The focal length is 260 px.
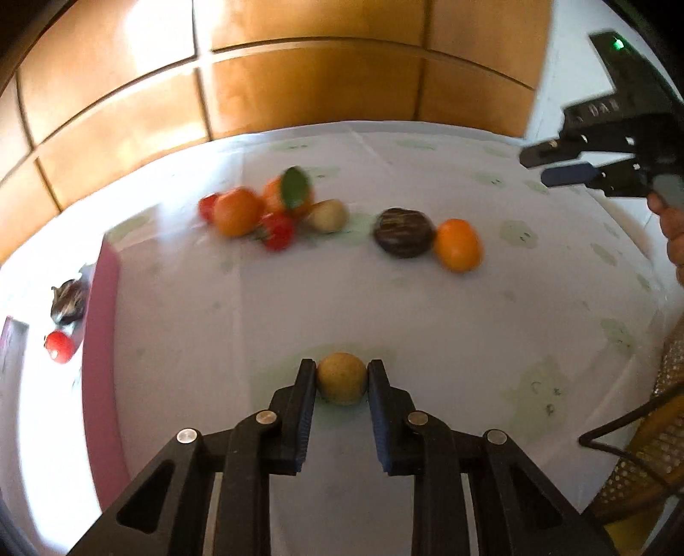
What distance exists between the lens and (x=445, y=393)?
0.124m

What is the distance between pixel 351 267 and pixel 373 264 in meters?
0.016

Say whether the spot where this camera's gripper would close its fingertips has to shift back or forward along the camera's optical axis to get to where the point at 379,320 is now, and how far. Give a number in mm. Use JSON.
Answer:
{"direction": "forward", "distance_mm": 21}

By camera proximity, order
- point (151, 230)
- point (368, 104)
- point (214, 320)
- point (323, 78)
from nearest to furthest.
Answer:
1. point (214, 320)
2. point (151, 230)
3. point (323, 78)
4. point (368, 104)

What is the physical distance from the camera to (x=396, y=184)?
0.252 metres

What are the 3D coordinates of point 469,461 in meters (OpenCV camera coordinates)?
(0.038, 0.048, 0.060)

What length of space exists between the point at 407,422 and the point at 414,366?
0.063 metres

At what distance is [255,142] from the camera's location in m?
0.320

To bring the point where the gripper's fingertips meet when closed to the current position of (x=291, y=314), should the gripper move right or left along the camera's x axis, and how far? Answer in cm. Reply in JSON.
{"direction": "left", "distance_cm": 2.8}

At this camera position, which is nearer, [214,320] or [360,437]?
[360,437]

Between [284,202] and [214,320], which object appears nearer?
[214,320]

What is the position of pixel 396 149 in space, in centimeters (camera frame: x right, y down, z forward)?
(7.8, -20.2, 31.3)

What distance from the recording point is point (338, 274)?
0.565ft

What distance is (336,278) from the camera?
6.70 inches

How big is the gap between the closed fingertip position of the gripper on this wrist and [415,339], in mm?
47

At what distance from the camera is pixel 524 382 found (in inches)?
4.92

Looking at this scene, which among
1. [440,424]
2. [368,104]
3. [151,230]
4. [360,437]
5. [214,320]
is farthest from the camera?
[368,104]

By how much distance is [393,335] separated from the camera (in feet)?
0.480

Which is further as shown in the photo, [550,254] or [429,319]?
[550,254]

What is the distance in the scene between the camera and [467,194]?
0.253 m

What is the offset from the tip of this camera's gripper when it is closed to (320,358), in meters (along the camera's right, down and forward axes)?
(-0.010, -0.003, 0.005)

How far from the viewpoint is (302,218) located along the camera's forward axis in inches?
7.62

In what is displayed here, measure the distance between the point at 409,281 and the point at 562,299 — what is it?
147 millimetres

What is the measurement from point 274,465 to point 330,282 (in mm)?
120

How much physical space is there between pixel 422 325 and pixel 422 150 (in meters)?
0.291

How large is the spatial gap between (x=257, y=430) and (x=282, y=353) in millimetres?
69

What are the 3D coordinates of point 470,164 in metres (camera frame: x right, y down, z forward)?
(0.189, -0.194, 0.312)
